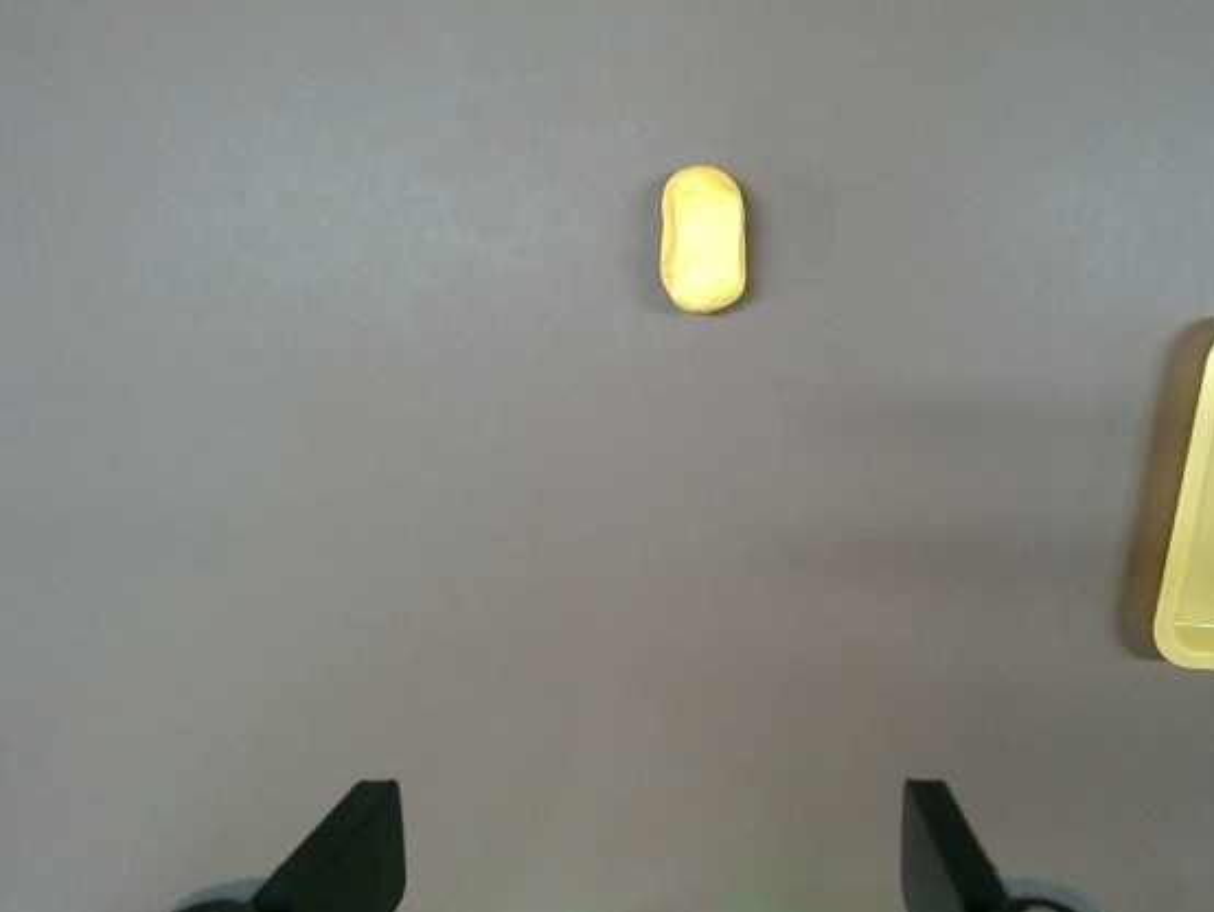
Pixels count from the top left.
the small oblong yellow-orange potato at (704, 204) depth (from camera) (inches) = 21.0
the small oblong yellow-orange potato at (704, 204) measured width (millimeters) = 53
